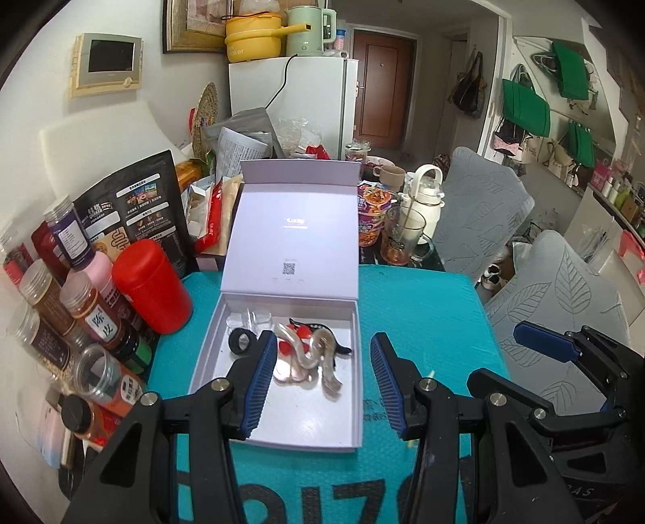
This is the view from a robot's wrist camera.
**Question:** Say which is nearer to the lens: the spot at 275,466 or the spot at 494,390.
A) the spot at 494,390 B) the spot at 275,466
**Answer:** A

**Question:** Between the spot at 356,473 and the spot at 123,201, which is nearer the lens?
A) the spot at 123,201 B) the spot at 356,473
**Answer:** B

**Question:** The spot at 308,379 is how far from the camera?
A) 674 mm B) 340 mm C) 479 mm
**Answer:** B

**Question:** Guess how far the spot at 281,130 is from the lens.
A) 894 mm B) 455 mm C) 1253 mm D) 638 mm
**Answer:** D

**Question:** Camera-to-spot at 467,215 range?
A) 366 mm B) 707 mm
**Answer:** B

